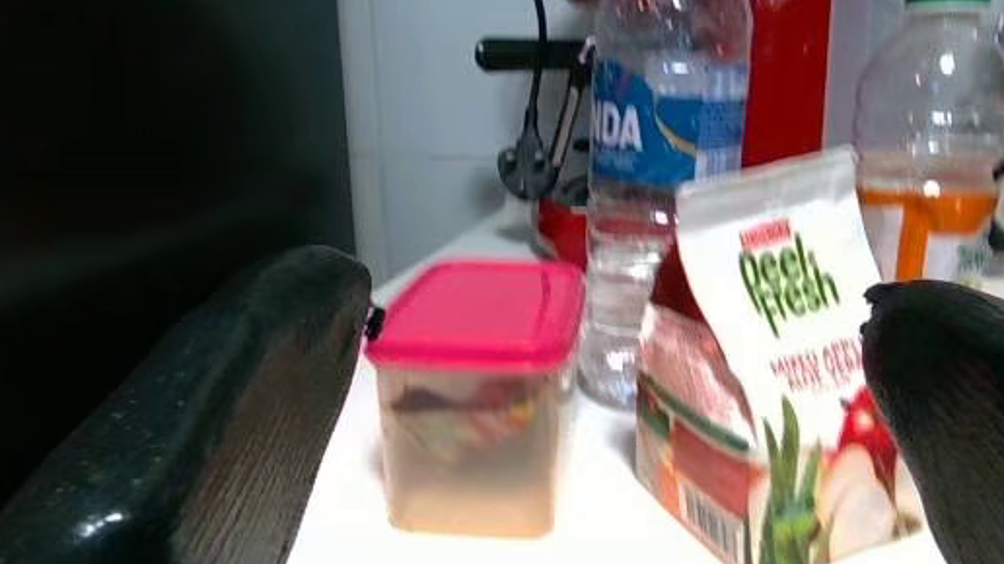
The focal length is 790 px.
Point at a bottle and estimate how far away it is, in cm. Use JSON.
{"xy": [674, 24], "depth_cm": 29.7}
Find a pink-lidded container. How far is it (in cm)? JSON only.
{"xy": [473, 351], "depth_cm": 23.1}
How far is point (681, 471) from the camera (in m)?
0.244
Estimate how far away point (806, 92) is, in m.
0.489
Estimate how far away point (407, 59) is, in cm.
77.2
